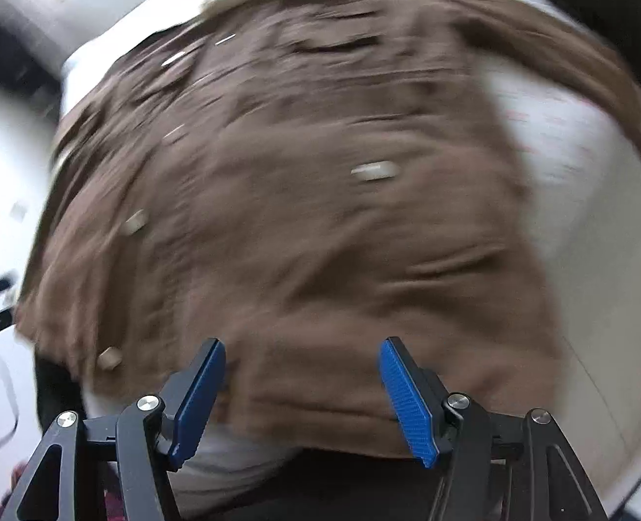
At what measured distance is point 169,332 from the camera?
17.9 cm

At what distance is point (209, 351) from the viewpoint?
0.098 meters

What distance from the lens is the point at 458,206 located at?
6.44 inches

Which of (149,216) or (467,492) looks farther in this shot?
(149,216)

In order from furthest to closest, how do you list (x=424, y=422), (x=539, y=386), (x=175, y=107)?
(x=175, y=107) → (x=539, y=386) → (x=424, y=422)

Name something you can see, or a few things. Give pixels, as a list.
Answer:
- floral bedsheet (563, 137)

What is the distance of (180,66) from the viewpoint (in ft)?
1.093

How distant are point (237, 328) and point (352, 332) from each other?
66 mm

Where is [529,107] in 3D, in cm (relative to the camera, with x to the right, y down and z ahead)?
(18.9, -13.5, 19.6)

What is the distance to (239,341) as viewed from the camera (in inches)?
6.50

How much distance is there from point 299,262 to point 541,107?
0.255m

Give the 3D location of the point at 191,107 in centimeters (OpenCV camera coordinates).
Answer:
(-13.5, -16.3, 27.1)

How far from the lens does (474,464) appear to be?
0.051 meters

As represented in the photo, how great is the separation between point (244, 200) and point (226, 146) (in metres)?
0.063

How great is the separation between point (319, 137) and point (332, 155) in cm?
2.0

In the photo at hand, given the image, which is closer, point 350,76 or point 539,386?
point 539,386

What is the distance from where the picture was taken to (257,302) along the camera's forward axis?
169 millimetres

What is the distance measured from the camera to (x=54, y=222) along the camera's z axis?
10.27 inches
